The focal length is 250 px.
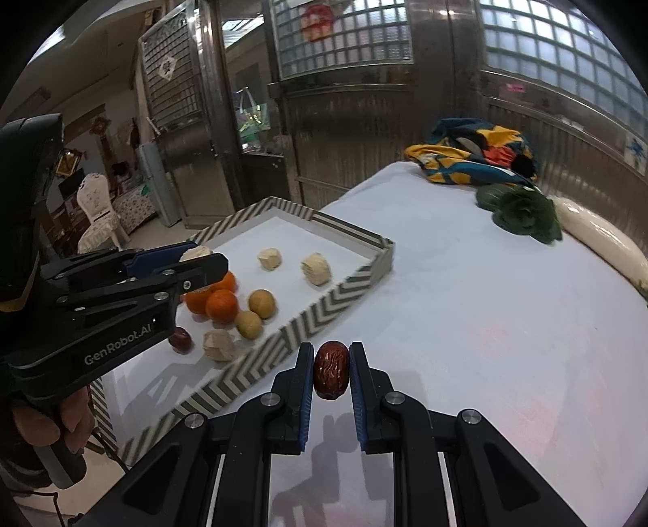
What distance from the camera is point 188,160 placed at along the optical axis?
5.476 ft

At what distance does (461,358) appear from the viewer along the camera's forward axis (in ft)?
0.601

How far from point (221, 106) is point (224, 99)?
57mm

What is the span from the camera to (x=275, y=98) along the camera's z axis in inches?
35.23

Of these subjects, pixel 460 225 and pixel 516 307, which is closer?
pixel 516 307

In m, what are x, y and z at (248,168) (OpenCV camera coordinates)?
(-0.581, -0.902, 1.663)

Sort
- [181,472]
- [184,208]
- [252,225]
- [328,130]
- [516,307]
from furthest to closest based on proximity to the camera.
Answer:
[184,208] > [328,130] > [252,225] > [516,307] > [181,472]

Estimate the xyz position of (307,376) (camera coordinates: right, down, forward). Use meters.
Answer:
(-0.007, 0.035, 0.095)

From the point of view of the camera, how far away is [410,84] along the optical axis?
51.2 centimetres

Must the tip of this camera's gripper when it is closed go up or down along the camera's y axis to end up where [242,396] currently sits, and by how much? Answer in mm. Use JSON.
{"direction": "down", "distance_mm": 50}

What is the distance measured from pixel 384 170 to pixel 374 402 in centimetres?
56.3

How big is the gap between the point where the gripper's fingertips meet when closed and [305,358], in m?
0.026

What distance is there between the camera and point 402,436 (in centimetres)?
6.1

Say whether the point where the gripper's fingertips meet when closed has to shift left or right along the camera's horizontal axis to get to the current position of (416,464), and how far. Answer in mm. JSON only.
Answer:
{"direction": "right", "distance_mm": 22}

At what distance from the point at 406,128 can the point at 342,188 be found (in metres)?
0.418

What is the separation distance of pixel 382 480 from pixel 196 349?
19.7cm

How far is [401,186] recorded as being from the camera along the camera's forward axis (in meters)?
0.444

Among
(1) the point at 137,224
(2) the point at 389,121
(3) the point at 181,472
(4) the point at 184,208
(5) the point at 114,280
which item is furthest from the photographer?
(1) the point at 137,224

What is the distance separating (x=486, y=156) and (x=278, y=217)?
48.4 centimetres

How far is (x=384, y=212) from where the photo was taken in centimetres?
37.1

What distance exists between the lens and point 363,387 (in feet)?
0.282

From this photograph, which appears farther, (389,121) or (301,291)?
(389,121)

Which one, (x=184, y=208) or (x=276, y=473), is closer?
(x=276, y=473)

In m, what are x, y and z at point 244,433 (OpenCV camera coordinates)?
(-0.023, 0.042, 0.061)

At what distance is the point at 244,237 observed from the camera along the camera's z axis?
352 mm

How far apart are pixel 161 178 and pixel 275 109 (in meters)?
1.777

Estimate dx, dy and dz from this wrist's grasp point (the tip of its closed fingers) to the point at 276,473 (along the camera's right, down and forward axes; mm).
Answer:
(-34, 90, 4)
